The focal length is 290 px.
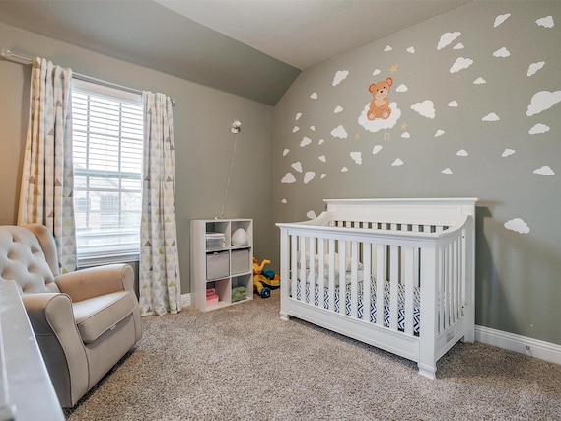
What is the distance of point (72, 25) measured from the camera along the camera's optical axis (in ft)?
6.99

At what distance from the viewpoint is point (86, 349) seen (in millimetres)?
1467

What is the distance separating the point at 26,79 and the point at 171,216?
4.44ft

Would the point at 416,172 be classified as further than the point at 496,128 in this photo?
Yes

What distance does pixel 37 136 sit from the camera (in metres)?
2.05

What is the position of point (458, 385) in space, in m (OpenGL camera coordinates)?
(0.93, -0.92, -1.50)

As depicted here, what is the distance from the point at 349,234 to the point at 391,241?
0.31m

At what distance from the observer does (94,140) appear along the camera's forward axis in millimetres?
2418

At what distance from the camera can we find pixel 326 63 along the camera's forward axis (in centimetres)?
298

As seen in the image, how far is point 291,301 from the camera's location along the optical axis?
2.39 m

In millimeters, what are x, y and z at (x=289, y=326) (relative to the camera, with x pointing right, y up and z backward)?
(72, -910, -2290)

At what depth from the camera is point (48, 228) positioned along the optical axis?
2089mm

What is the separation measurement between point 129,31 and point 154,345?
232cm

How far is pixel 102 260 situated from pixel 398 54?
2.99 metres

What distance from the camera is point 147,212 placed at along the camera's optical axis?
8.41ft

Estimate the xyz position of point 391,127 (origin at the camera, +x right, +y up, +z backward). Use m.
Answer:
(0.96, 0.71, -2.48)

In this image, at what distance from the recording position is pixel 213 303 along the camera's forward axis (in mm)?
2779

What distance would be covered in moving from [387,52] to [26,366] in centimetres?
291

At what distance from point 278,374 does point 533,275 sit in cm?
172

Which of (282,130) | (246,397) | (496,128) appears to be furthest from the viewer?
(282,130)

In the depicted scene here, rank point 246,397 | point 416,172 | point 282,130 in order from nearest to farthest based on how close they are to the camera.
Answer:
point 246,397, point 416,172, point 282,130

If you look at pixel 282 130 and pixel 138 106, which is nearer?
pixel 138 106

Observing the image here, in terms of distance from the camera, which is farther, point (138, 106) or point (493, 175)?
point (138, 106)
